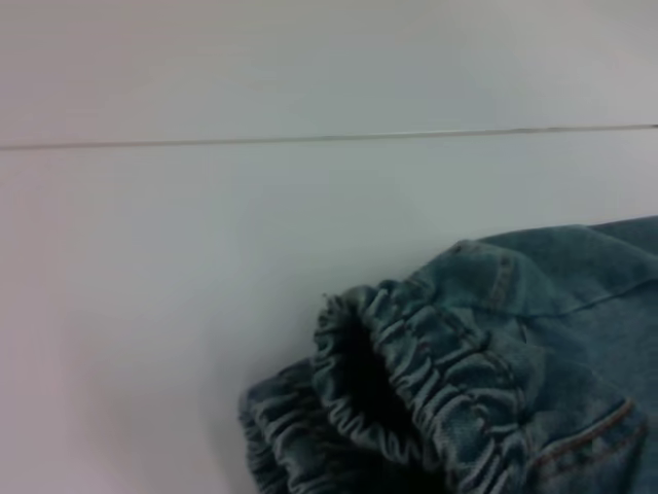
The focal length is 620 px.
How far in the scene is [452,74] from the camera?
459mm

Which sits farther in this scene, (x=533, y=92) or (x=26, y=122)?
(x=533, y=92)

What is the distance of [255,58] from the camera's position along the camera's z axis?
0.411 m

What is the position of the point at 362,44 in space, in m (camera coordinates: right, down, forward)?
(0.029, -0.149, 0.458)

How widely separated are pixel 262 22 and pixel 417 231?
21.3 cm

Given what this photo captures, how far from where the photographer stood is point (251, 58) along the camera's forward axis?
0.410m

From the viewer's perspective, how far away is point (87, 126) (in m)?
0.325

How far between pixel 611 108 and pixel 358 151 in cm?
23.4

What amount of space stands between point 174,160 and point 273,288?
0.310 ft

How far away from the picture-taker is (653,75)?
540 millimetres

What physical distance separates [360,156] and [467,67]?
16.2 centimetres

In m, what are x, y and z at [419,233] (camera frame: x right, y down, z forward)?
(0.052, -0.009, 0.330)

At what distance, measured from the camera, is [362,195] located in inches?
13.38

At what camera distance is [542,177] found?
1.291 feet

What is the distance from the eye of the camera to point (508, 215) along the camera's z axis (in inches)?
14.10

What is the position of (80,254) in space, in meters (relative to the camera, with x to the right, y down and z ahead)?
(-0.103, 0.002, 0.269)

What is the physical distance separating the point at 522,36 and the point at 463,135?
18.5 cm

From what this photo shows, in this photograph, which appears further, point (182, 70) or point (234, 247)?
point (182, 70)

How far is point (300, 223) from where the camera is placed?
0.313 meters

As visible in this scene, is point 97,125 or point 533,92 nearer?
point 97,125

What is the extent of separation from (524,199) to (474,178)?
32mm
